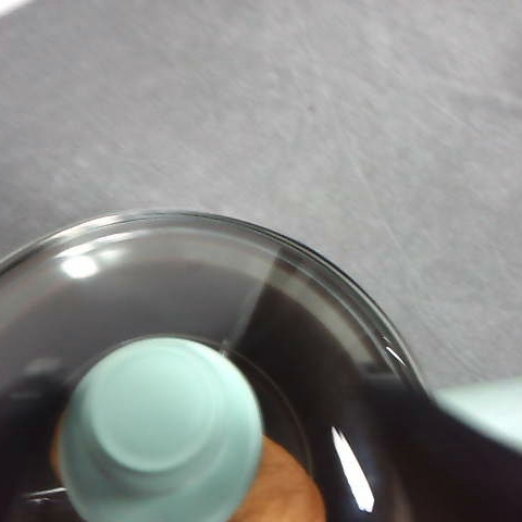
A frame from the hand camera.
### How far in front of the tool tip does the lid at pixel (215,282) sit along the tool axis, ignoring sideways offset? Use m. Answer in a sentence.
For the fingertips to be even with the lid at pixel (215,282), the arm must advance 0.053 m.

